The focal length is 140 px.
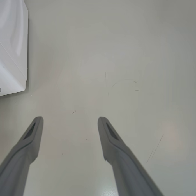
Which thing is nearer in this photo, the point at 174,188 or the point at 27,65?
the point at 174,188

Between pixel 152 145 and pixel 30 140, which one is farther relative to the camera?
pixel 152 145

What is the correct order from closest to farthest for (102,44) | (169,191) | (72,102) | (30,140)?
(30,140), (169,191), (72,102), (102,44)

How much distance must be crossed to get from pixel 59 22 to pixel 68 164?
1.585ft

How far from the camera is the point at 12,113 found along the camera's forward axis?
344 mm

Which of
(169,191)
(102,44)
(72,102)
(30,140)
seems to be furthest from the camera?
(102,44)

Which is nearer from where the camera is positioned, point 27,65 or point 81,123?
point 81,123

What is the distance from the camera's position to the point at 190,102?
35.3cm

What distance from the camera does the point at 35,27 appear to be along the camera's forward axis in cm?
49.8

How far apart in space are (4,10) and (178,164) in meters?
0.522

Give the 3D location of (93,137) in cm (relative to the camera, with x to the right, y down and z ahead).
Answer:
(-0.9, 8.8, 31.9)

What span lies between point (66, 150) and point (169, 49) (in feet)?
1.224

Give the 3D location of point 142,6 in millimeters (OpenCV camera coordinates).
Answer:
(147, -311, 512)

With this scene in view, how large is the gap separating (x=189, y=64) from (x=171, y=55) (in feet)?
0.155

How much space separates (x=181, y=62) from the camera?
40.0cm

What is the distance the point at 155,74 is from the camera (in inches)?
15.23

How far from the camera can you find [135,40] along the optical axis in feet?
1.452

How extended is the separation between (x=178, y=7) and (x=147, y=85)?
1.044 ft

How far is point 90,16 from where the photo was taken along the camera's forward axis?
506mm

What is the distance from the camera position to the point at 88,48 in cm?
43.8

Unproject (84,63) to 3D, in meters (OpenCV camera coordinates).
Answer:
(-0.039, -0.101, 0.411)

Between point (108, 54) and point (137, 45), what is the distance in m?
0.084

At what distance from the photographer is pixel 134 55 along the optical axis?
0.418m
